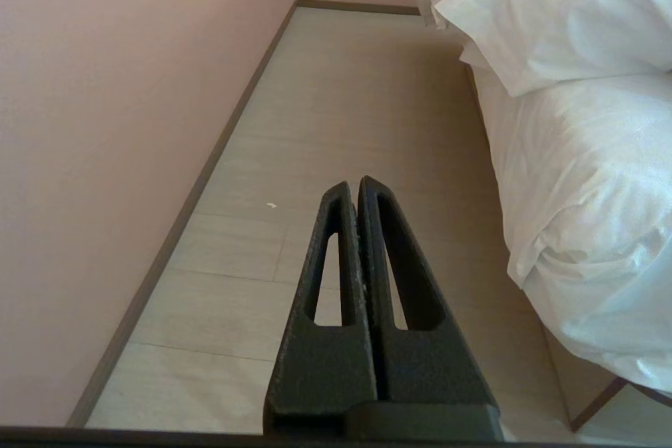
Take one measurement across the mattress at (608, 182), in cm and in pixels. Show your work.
Real size ≈ 36.8 cm
Endpoints: (608, 78), (608, 369)
Apparent size = 369 - 78 = 291 px
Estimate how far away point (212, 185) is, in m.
1.195
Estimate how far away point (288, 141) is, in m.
1.351
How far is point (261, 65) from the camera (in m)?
1.615
